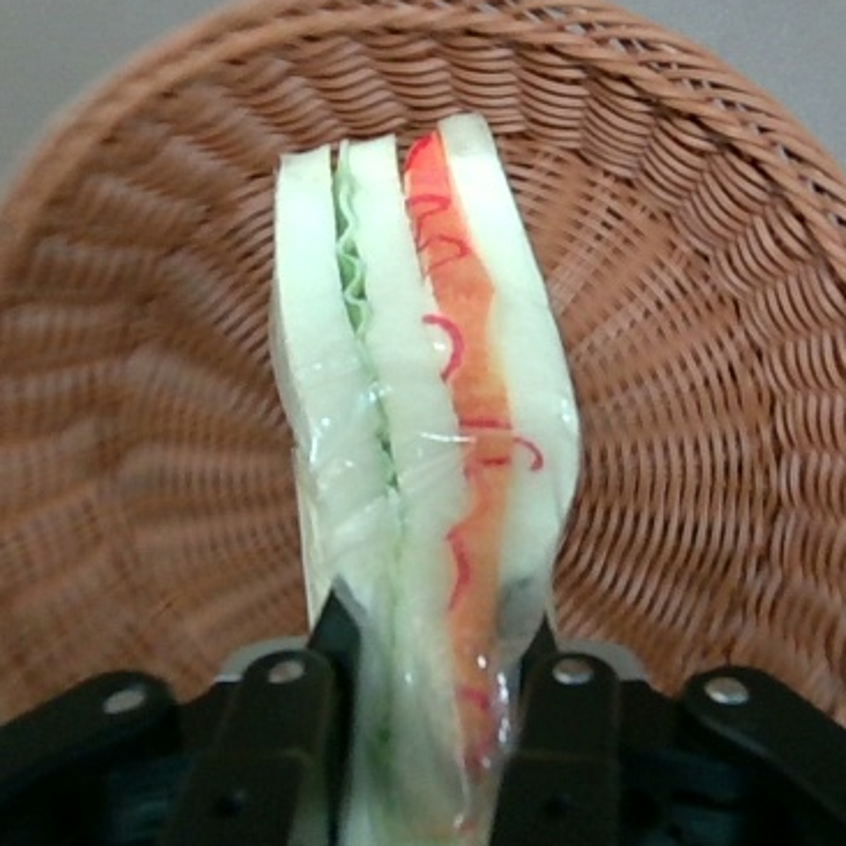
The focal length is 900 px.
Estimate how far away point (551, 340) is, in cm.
14.8
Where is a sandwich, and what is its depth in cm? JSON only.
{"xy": [426, 419], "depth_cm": 14.2}
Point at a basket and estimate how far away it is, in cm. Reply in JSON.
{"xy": [738, 350], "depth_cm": 28.8}
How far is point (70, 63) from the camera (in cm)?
29.9
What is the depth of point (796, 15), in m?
0.290
